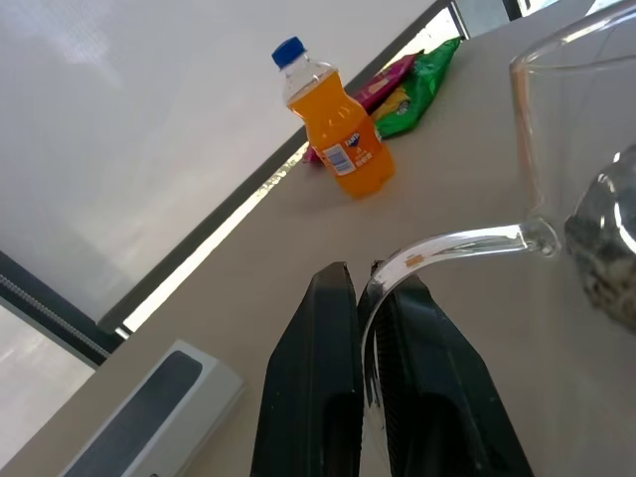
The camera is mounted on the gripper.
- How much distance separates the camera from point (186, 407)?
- 250 mm.
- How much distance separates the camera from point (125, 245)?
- 635 mm.
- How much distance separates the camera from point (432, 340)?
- 68 mm.
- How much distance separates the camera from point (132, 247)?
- 640 mm.
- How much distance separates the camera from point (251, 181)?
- 725 mm.
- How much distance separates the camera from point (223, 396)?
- 263 mm.
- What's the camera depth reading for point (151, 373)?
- 315 mm.
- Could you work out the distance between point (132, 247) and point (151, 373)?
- 379 mm.
